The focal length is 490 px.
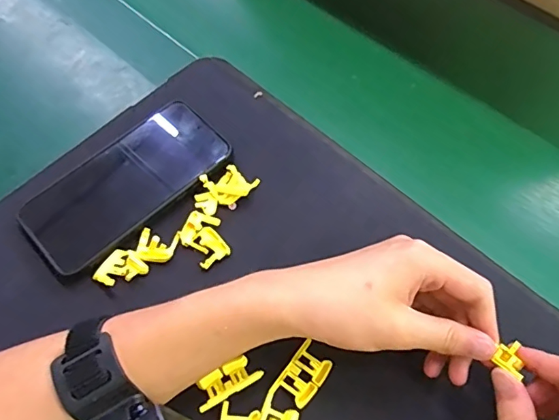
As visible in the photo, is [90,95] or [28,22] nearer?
[90,95]

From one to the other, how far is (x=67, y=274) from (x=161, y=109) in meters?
0.162

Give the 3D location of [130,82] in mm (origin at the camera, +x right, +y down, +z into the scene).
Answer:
(-142, -122, 470)

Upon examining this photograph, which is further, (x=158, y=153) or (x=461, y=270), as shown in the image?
(x=158, y=153)

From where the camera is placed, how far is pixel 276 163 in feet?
1.359

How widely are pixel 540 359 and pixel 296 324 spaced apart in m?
0.144

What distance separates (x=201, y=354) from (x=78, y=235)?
0.153 meters

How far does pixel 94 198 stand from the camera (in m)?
0.395

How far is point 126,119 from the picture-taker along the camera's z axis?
0.439m

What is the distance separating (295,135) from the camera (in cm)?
43.2

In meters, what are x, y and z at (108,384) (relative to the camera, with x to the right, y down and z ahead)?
(-0.095, 0.097, 0.274)

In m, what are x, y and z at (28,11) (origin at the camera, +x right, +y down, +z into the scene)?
(-0.266, -0.209, 0.525)

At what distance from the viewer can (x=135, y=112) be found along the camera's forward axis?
17.37 inches

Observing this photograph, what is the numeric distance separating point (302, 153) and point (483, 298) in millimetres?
197

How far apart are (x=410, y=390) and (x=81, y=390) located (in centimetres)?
20.7

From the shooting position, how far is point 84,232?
379 mm

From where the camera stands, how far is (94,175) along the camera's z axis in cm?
40.6

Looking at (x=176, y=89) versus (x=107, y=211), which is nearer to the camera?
(x=107, y=211)

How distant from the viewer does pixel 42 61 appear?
0.486 metres

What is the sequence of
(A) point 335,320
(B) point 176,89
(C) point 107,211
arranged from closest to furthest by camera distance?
(A) point 335,320, (C) point 107,211, (B) point 176,89

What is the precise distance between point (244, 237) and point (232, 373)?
102mm

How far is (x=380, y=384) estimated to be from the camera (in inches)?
13.14

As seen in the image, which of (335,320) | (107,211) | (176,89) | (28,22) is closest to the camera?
(335,320)
